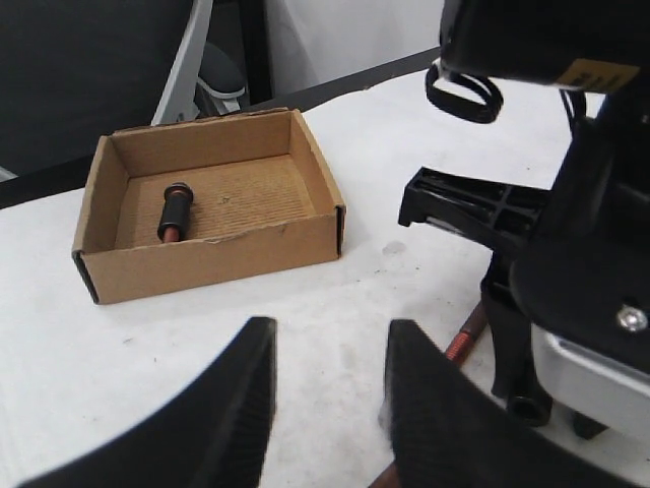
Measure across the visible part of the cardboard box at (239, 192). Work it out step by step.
Real size: about 15.4 cm
Edges: (77, 225), (330, 175)
Size in the image = sqrt((330 - 77)^2 + (225 - 175)^2) = 258 px
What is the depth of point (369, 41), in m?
1.094
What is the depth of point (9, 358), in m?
0.266
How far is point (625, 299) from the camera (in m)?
0.114
